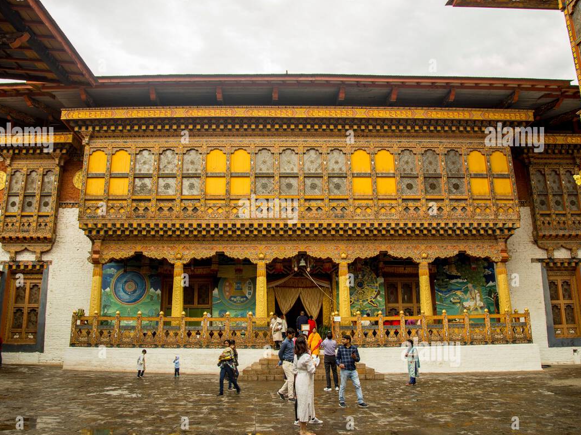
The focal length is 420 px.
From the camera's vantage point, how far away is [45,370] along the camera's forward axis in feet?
53.3

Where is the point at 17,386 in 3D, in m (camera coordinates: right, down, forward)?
(-8.02, 4.96, 11.81)

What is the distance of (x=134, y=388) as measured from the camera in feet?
38.5

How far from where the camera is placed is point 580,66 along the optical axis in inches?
558

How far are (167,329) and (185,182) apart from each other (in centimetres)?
650

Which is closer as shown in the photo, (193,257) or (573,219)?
(193,257)

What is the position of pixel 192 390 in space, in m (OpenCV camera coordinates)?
(-2.75, 4.86, 11.51)

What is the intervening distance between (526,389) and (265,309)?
383 inches

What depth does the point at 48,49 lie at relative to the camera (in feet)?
37.1

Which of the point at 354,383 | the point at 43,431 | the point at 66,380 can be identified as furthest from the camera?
the point at 66,380

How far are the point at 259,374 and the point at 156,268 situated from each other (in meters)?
8.46

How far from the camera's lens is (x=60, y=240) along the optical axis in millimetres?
20220

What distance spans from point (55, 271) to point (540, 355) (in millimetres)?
23428

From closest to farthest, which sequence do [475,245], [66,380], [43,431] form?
[43,431] < [66,380] < [475,245]

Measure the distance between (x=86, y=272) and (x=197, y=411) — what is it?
14.0m

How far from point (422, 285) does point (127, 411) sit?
45.3 feet

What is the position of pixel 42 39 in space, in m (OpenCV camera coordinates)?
(-6.49, -4.66, 10.89)

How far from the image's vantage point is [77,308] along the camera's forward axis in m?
19.6

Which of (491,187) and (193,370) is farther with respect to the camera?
(491,187)

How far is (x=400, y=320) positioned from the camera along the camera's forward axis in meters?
17.5

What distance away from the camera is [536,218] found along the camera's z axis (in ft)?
70.3

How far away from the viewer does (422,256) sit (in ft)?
62.2

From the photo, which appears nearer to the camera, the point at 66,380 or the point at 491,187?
the point at 66,380
